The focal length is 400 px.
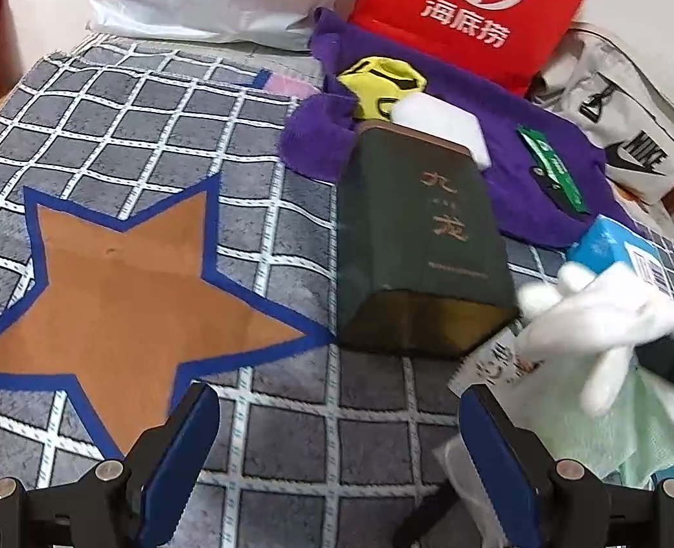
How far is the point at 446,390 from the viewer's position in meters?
0.207

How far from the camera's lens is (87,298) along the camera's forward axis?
17.1 cm

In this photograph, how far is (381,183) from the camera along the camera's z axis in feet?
0.625

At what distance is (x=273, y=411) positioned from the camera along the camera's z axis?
17.2 centimetres

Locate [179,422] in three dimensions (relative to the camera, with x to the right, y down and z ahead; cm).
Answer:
(-3.9, 3.7, 8.9)

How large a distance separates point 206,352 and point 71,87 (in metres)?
0.249

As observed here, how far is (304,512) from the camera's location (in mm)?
150

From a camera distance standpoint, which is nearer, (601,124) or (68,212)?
(68,212)

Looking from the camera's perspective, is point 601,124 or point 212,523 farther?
point 601,124

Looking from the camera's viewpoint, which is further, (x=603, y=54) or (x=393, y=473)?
(x=603, y=54)

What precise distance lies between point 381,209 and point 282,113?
162 mm

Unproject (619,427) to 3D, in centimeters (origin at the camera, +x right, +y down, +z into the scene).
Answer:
(14.3, 7.7, 15.4)

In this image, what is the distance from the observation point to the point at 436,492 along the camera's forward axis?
6.47 inches

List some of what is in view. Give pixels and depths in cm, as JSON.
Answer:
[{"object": "green tin", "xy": [421, 238], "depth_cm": 17.5}, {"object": "beige bag", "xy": [631, 128], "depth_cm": 39.7}]

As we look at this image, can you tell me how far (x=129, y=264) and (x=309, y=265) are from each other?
0.099m

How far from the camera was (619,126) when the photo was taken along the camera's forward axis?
40.0cm

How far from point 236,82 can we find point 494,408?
0.313 metres

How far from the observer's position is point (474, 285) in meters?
0.170
